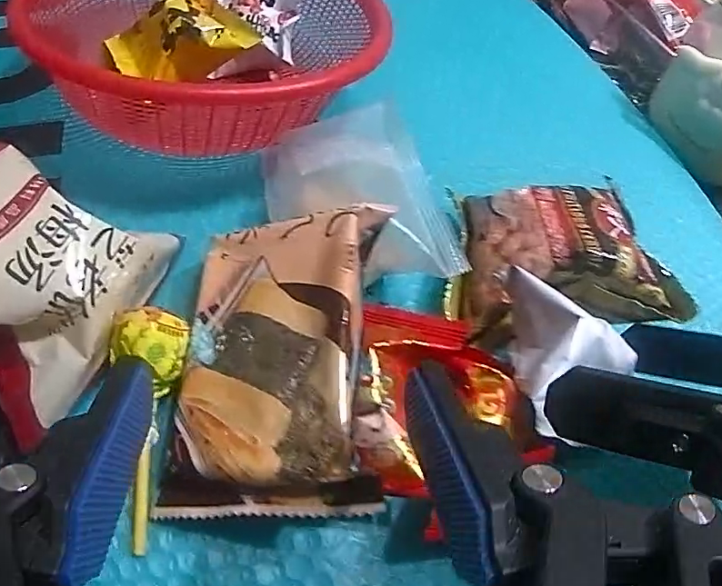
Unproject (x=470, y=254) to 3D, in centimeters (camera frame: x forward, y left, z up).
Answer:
(21.2, -4.2, 1.4)

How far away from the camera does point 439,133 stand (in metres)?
0.287

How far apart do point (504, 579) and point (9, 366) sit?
5.48 inches

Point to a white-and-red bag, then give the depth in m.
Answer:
(13,248), 0.128 m

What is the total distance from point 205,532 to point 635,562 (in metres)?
0.124

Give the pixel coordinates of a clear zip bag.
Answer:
(349,175)

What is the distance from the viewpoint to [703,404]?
10.9cm

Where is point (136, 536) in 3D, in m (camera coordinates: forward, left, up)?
(0.145, 0.063, -0.074)

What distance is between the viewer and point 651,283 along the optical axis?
0.189 m

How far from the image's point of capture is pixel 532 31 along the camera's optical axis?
15.11 inches

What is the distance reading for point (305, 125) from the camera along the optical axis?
217 millimetres

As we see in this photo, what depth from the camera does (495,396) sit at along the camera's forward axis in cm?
17.1

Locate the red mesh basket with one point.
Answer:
(185, 121)

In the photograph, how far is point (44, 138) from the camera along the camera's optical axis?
0.220 metres

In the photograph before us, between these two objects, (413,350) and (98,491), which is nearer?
(98,491)

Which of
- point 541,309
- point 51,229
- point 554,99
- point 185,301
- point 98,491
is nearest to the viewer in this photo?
point 98,491

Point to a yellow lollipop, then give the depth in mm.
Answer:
(154, 339), 158 mm

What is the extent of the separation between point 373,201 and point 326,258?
0.163 feet

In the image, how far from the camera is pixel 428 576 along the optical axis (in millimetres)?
163

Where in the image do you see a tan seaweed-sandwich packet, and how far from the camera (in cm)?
[276,339], 15.7 cm

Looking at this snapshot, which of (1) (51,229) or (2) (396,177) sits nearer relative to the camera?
(1) (51,229)

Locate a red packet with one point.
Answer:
(393, 372)

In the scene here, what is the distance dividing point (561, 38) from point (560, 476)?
1.311 feet
